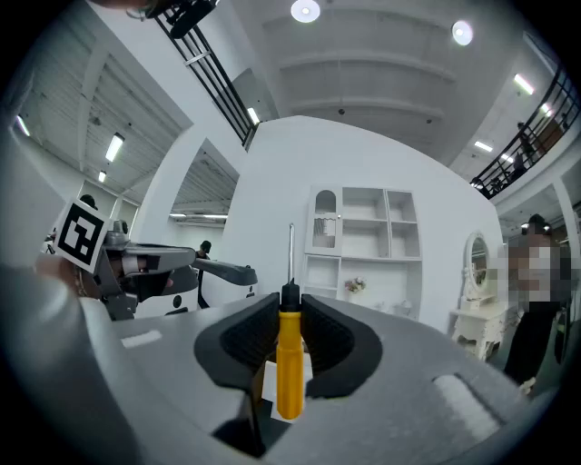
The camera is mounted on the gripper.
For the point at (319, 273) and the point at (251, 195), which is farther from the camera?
the point at (251, 195)

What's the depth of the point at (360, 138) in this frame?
1.54 metres

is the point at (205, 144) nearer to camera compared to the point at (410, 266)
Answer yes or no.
no

